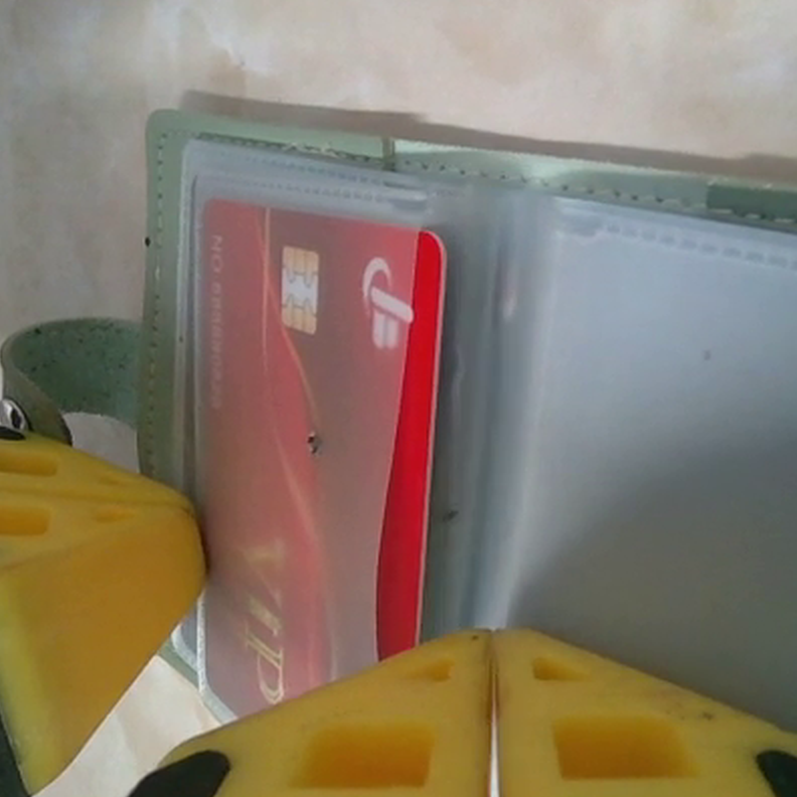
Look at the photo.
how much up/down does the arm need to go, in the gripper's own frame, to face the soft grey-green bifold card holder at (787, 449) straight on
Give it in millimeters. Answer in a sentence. To line the gripper up with the soft grey-green bifold card holder in its own frame, it must move 33 mm up.
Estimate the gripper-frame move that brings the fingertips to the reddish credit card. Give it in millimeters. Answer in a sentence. Using the gripper's own axes, the move from the fingertips to the reddish credit card is 25 mm left, 31 mm up and 36 mm forward.
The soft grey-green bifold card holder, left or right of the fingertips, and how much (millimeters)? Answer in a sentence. The lateral offset of the soft grey-green bifold card holder from the gripper fingertips is 28 mm right.
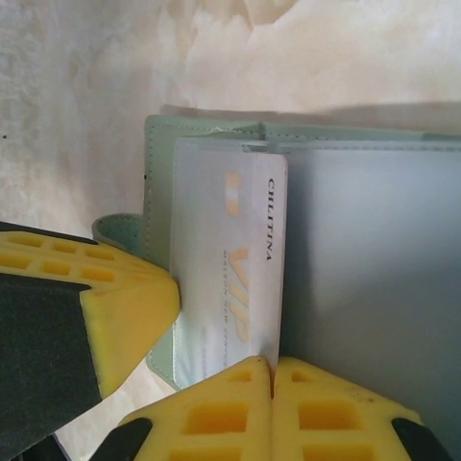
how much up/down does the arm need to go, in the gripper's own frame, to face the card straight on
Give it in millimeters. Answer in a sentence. To line the gripper up with the card in its own frame, it must move 39 mm up.
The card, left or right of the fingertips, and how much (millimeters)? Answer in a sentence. The lateral offset of the card from the gripper fingertips is 12 mm left.
